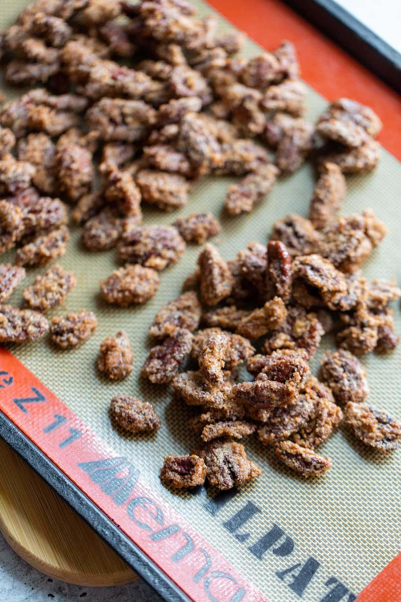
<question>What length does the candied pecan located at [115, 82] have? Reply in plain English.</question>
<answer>Measured end to end, the candied pecan located at [115, 82] is approximately 3.3 cm.</answer>
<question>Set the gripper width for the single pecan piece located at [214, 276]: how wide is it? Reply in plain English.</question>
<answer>The real width of the single pecan piece located at [214, 276] is roughly 1.3 cm.</answer>
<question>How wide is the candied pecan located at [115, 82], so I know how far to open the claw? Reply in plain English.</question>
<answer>The real-world width of the candied pecan located at [115, 82] is close to 1.6 cm.</answer>
